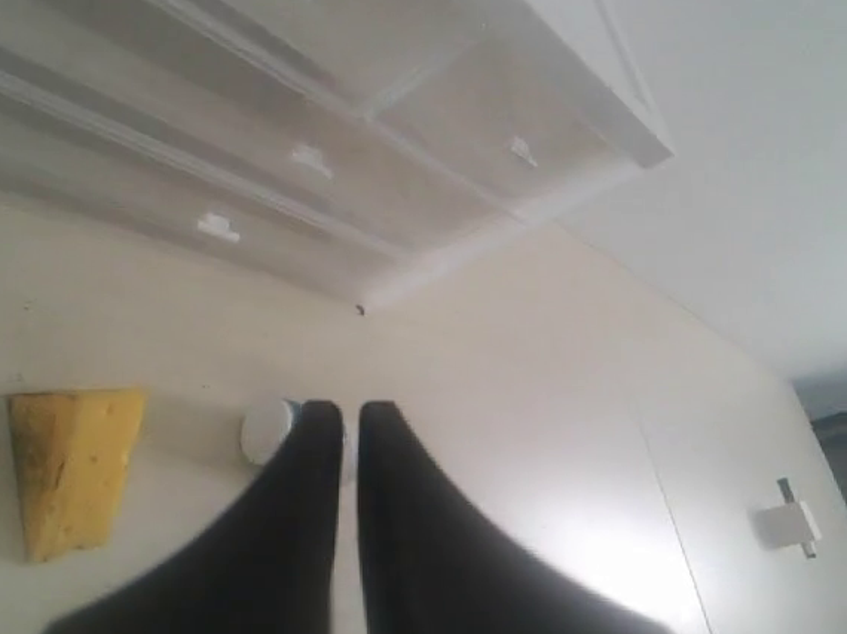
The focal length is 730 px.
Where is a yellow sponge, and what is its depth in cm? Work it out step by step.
Position in the image: (72, 438)
Edge pixels: (76, 391), (83, 547)
Size in the image = sqrt((83 - 76)^2 + (547 - 391)^2) = 156 px
Real size: about 6.1 cm
Depth = focal length * real size / size in the image = 730 * 6.1 / 156 = 28.5 cm
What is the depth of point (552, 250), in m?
0.929
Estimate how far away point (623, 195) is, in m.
0.921
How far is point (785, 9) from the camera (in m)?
0.667
